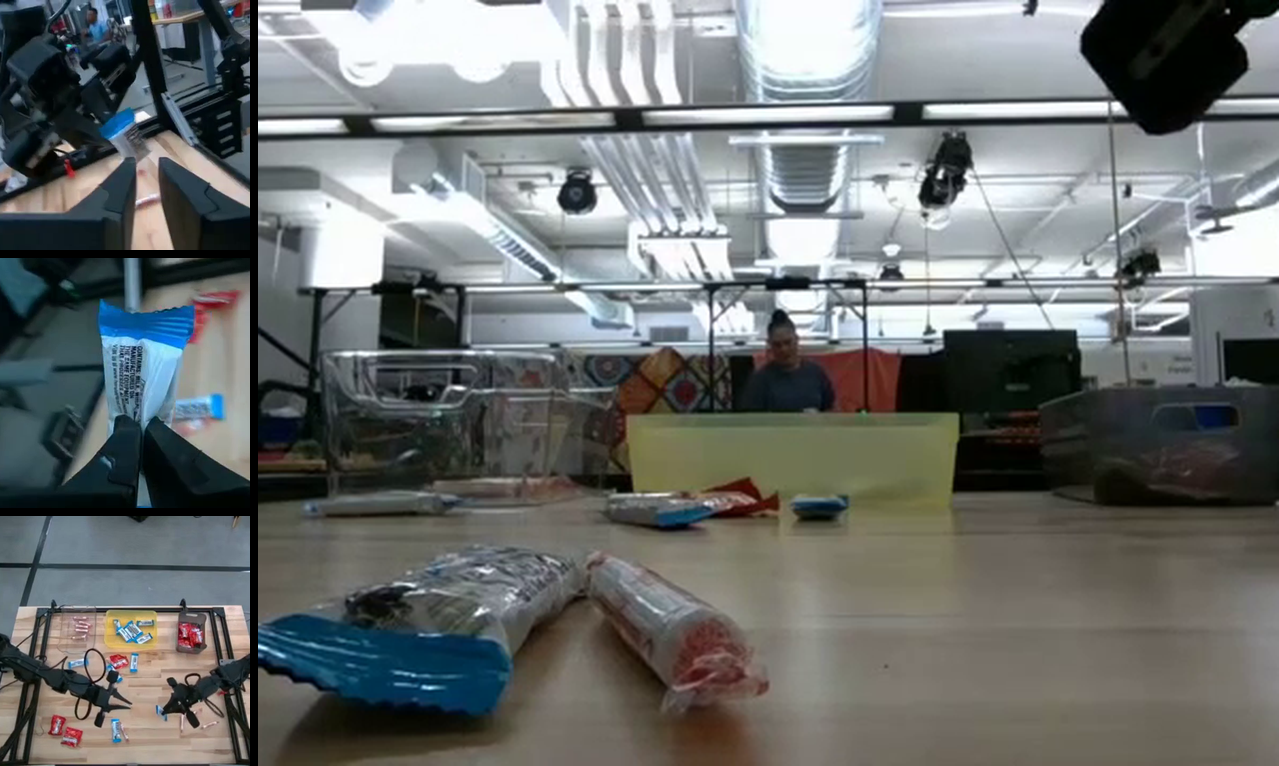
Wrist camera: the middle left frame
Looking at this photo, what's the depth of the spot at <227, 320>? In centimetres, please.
The camera is 46.7cm from the spot at <227, 320>.

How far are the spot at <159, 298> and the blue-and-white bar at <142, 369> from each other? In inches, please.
Straight line: 20.9in.

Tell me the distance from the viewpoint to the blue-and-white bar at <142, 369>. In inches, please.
4.1in.

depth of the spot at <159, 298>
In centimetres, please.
Close to 60.0cm.

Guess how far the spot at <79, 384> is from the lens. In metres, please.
Maybe 0.479m.

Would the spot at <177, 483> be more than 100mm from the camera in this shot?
nope

